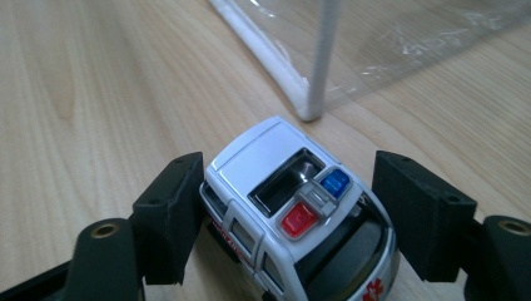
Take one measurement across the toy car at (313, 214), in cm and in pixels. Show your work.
Real size ≈ 3.9 cm
Opposite edges: (248, 271), (357, 177)
Size in the image = √((357 − 248)² + (271 − 177)²) = 144 px
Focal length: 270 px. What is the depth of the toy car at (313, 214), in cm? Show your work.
Distance = focal length × real size / size in the image = 270 × 3.9 / 144 = 7.3 cm
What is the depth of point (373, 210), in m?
0.07
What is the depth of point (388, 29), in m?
0.16
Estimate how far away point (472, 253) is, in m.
0.06
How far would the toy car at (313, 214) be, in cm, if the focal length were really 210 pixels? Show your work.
Distance = focal length × real size / size in the image = 210 × 3.9 / 144 = 5.7 cm
